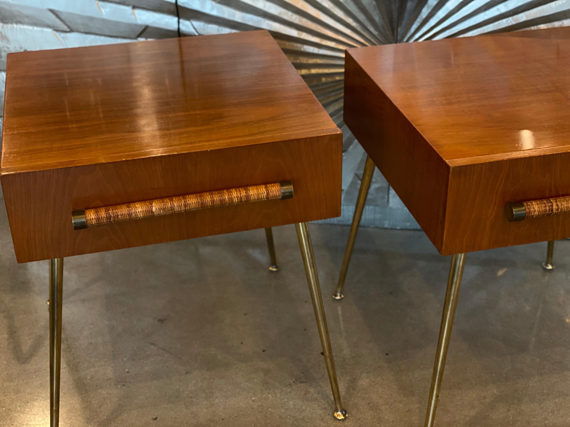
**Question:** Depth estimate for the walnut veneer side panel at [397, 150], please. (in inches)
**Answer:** 56.0 in from the camera.

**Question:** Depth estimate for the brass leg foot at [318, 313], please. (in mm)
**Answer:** It's about 1534 mm away.

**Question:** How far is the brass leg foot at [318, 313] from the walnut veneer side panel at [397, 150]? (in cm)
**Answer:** It's about 31.8 cm.

